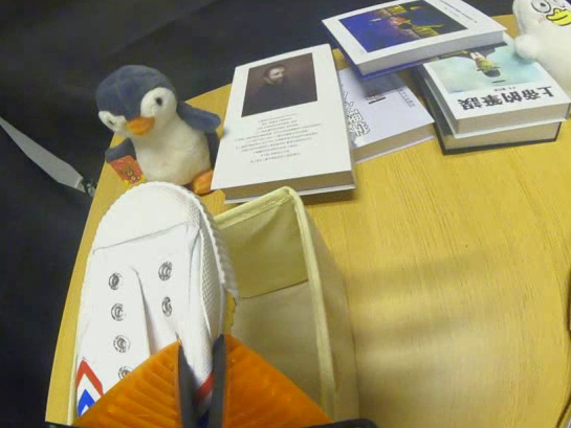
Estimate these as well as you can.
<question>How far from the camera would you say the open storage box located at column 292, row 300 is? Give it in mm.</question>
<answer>355</answer>
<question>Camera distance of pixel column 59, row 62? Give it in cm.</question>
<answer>57.8</answer>
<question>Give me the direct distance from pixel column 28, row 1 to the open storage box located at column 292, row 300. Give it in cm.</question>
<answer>79.5</answer>
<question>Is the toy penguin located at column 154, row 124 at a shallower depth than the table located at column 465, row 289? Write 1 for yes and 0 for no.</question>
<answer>0</answer>
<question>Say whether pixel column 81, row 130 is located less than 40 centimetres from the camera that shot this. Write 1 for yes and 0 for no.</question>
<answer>0</answer>
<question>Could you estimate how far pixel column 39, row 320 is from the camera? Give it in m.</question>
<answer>0.677</answer>
